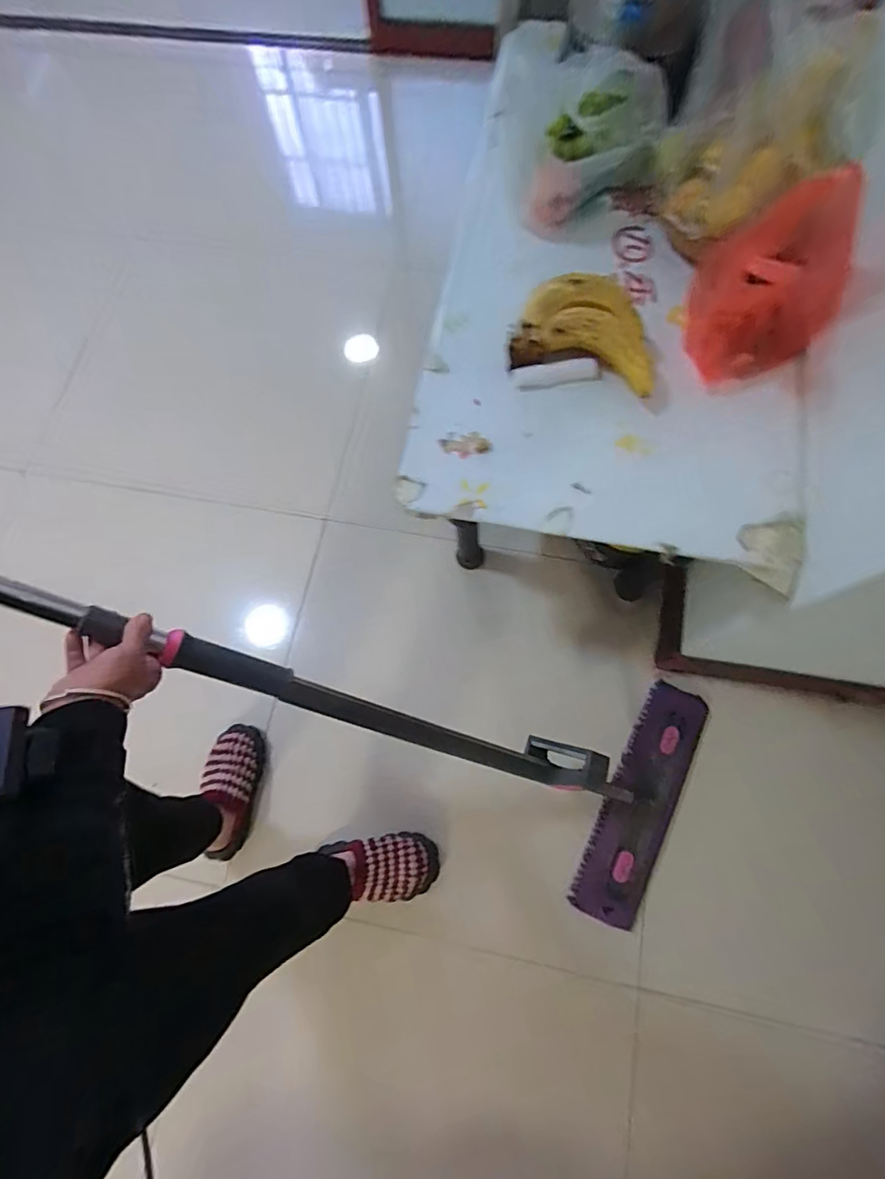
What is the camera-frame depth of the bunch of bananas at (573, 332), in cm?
70.2
